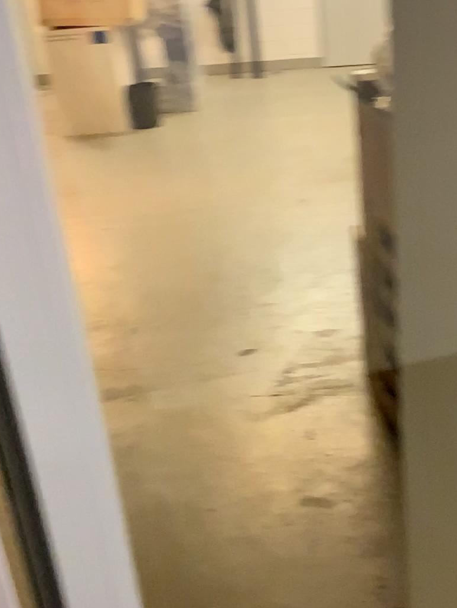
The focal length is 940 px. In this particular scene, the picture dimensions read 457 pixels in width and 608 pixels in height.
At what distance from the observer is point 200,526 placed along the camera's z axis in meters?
3.06

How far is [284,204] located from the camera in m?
3.00

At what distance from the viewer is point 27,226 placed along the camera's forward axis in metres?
0.67

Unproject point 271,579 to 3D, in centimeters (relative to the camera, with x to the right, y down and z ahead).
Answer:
(13, 82, 275)

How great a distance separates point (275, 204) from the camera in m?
3.00

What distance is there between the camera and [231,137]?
114 inches

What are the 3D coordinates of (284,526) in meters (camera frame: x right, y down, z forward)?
(0.18, 0.71, 2.97)

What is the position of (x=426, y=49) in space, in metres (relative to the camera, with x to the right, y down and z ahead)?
(0.24, -0.31, 1.14)

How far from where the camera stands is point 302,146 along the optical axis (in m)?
2.91

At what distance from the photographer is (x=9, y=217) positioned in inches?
26.4

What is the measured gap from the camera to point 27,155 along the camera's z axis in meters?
0.65

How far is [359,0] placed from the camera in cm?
274
